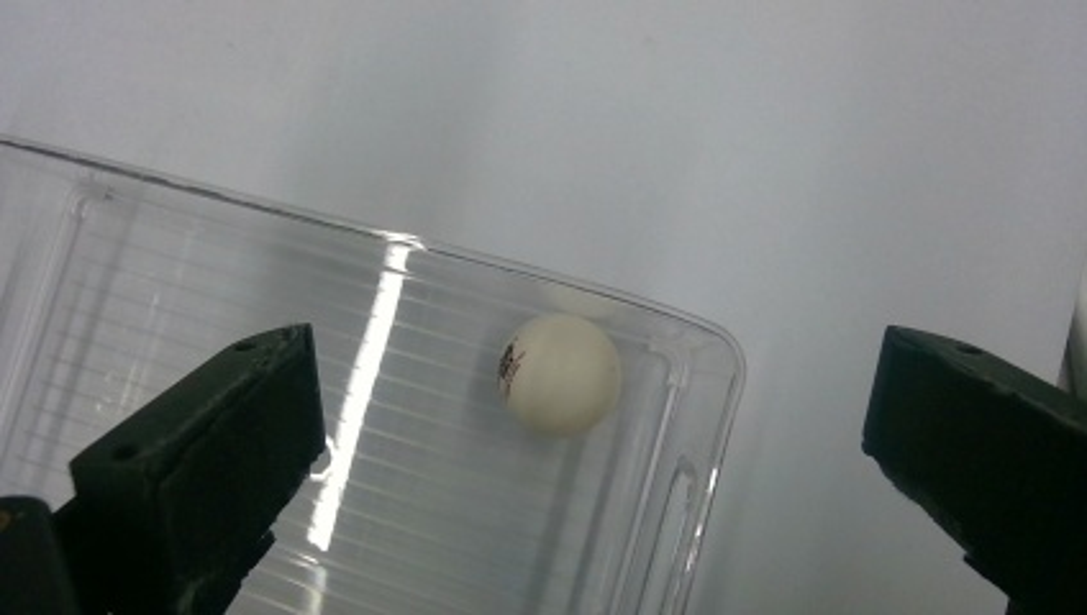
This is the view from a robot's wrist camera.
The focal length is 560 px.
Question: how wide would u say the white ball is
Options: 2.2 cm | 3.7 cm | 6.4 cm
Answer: 3.7 cm

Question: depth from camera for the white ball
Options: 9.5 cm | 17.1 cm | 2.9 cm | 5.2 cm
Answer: 17.1 cm

